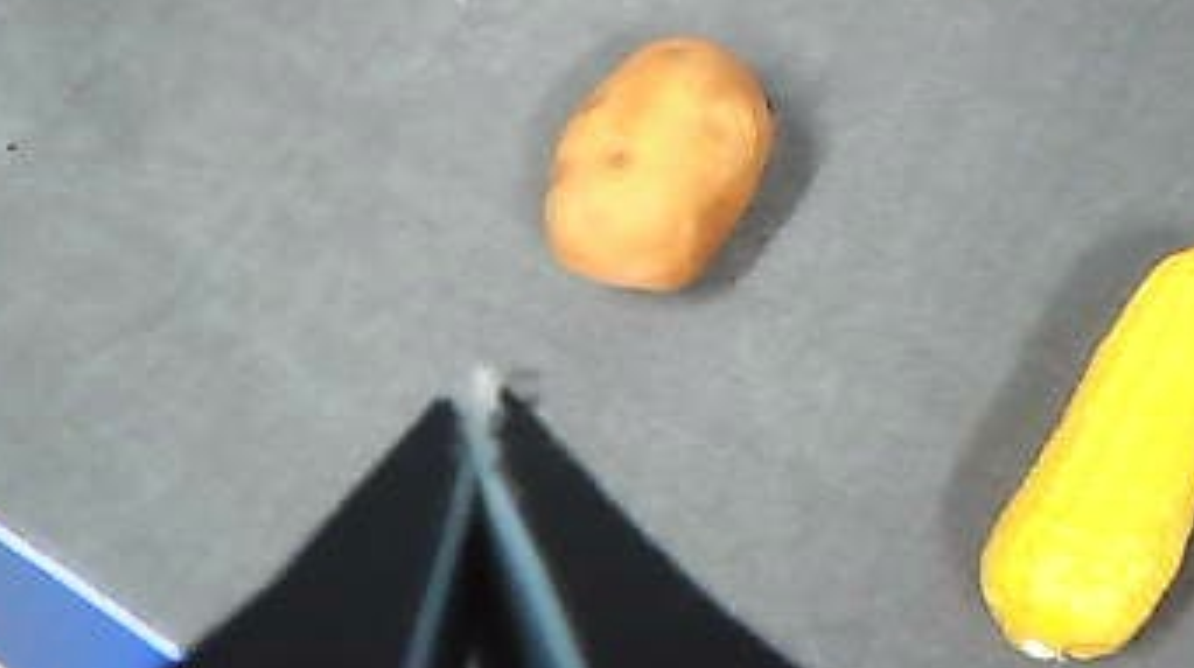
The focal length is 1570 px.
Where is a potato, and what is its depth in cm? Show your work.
Position in the image: (660, 155)
Endpoints: (587, 276), (728, 54)
Span in the image = sqrt((728 - 587)**2 + (276 - 54)**2) = 263 px
Real span ~ 8.4 cm
Depth = focal length * real span / span in the image = 1570 * 8.4 / 263 = 50.1 cm
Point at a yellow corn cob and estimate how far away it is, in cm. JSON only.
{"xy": [1090, 540], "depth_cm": 41.3}
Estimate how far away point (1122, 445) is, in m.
0.423
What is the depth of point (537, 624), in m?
0.094
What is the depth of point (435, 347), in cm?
52.2
